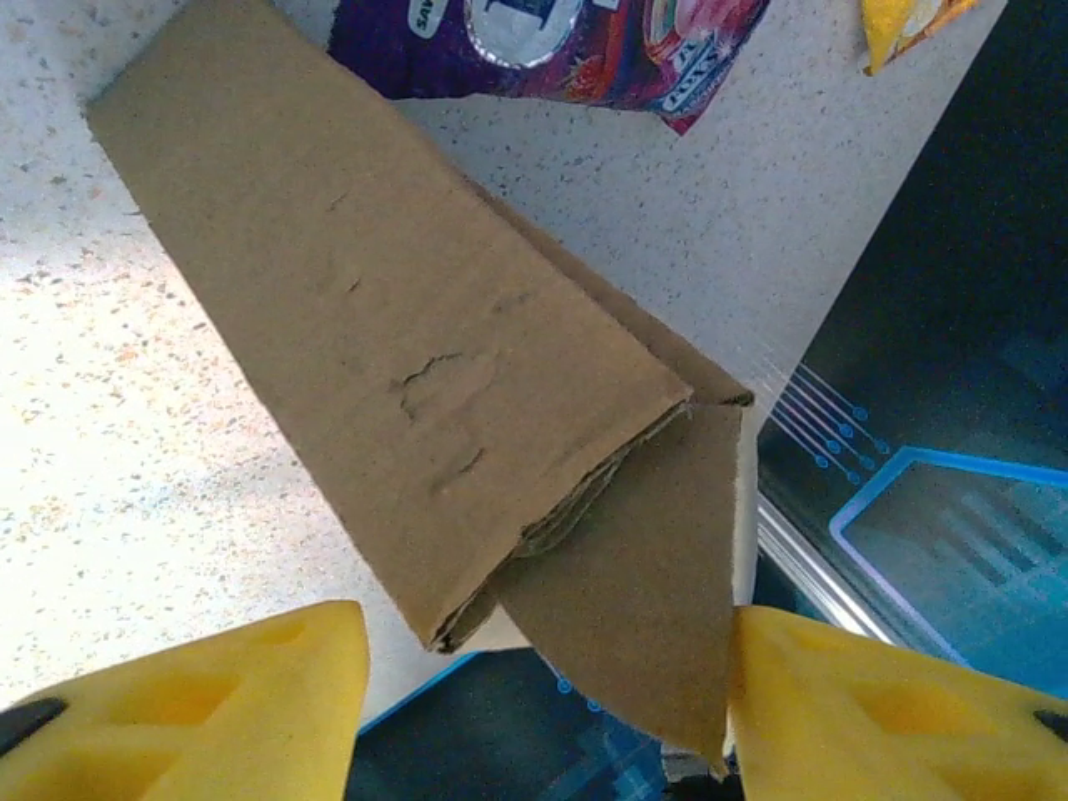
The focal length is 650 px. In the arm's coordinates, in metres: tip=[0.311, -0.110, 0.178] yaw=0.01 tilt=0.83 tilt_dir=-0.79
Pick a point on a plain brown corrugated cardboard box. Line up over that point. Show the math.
Plain brown corrugated cardboard box: pixel (518, 443)
Where the gripper would land: (542, 638)
Offset right in the picture ≈ 0.012 m, after correcting for the viewing angle (in raw pixels, the point is left of the landing spot)
Offset up in the picture ≈ 0.014 m
Picture right, in the arm's axes = (cos(yaw), sin(yaw)) = (cos(0.01), sin(0.01)) = (1.000, 0.010)
Picture up, in the arm's axes = (-sin(yaw), cos(yaw)) = (-0.010, 1.000)
Move = offset right · picture right + offset up · picture up = 0.012 · (1.000, 0.010) + 0.014 · (-0.010, 1.000) = (0.012, 0.014) m
New position = tip + move = (0.311, -0.110) + (0.012, 0.014) = (0.323, -0.096) m
Distance to move = √(0.012² + 0.014²) = 0.018 m
Lined up to begin with (within 0.02 m)? 0.018 < 0.02, so yes
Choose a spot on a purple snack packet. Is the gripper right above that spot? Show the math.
Purple snack packet: pixel (658, 57)
Where the gripper would land: (542, 638)
Offset right in the picture ≈ 0.149 m
Offset up in the picture ≈ -0.031 m, after correcting for the viewing angle (in raw pixels, the point is above the landing spot)
Picture right, in the arm's axes = (cos(yaw), sin(yaw)) = (cos(0.01), sin(0.01)) = (1.000, 0.010)
Picture up, in the arm's axes = (-sin(yaw), cos(yaw)) = (-0.010, 1.000)
Move = offset right · picture right + offset up · picture up = 0.149 · (1.000, 0.010) + (-0.031) · (-0.010, 1.000) = (0.149, -0.030) m
New position = tip + move = (0.311, -0.110) + (0.149, -0.030) = (0.460, -0.140) m
Distance to move = √(0.149² + (-0.030)²) = 0.152 m
Lined up (within 0.02 m)? 0.152 ≥ 0.02, so no
